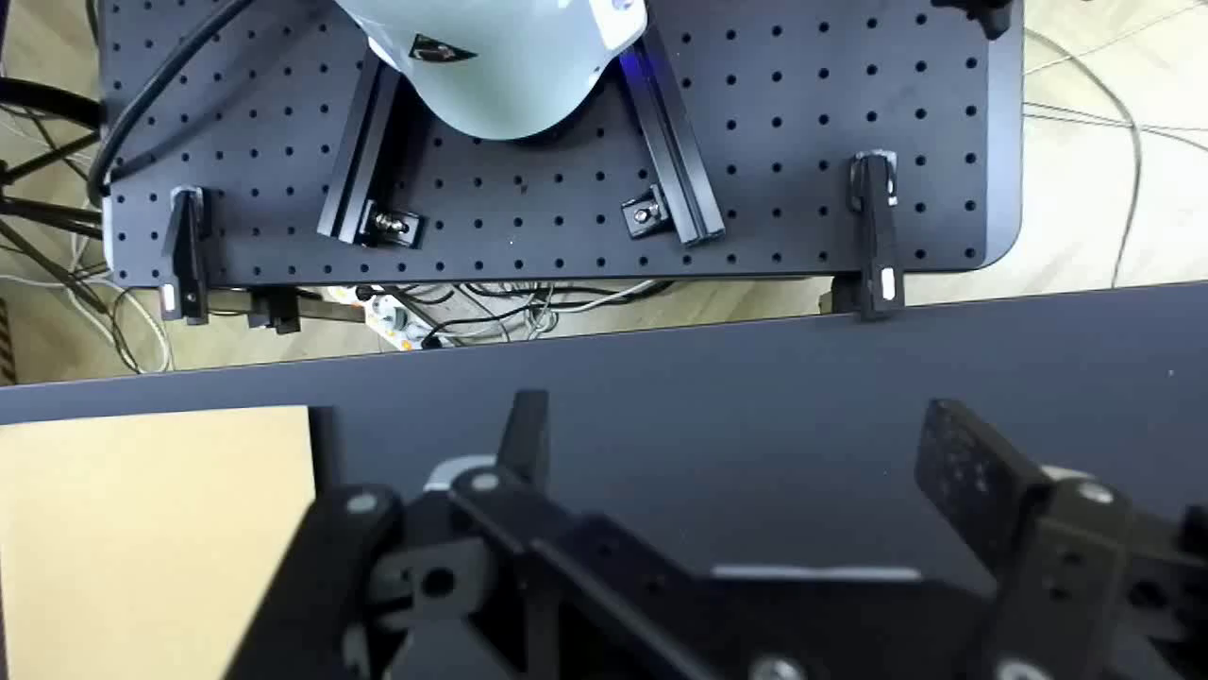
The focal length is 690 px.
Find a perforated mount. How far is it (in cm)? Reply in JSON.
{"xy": [819, 81], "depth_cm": 46.1}
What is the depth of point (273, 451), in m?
0.540
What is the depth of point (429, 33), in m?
0.354
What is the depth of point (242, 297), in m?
0.589
